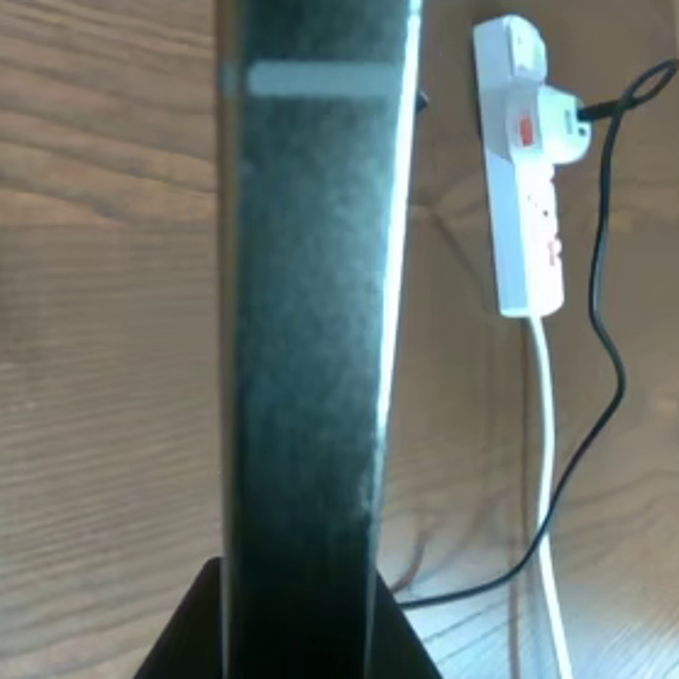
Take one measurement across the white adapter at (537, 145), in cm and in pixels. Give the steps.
True size ≈ 20.0 cm
Edges: (525, 21), (553, 310)
Apparent size = √((553 - 525)² + (310 - 21)²) = 290 px
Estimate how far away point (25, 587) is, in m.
0.29
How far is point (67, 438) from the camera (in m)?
0.31
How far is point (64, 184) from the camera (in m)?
0.31
